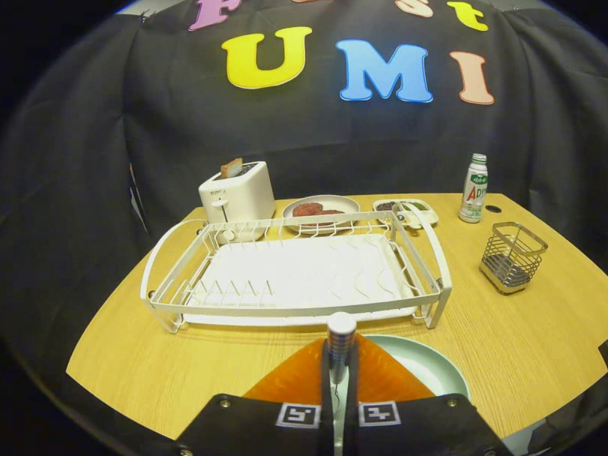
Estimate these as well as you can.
### What's the distance to the bottle at (474, 188) from the camera position in cm? Roughly is fine. Format: JSON
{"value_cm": 48}

### How far away from the viewer does the pale green plate at (430, 364) sit in cm? Roughly is fine. Format: JSON
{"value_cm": 20}

### whether the white dish rack at (299, 274) is farther from the viewer than pixel (281, 229)
Format: JSON
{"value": false}

### How far does the white toaster at (237, 192) lie from the point of view of this shot in cm? Roughly is fine. Format: JSON
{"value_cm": 49}

### Pixel (369, 165) — depth in cm? Roughly is fine. Format: JSON
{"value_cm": 84}

### Please report the distance between the lens and the wooden table at (531, 346). Report lengths in cm. Roughly is fine. Format: JSON
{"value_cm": 17}

### How far is the bottle at (474, 188) located from the white dish rack at (299, 274) in cm? Roughly is fine. Format: JSON
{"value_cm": 46}

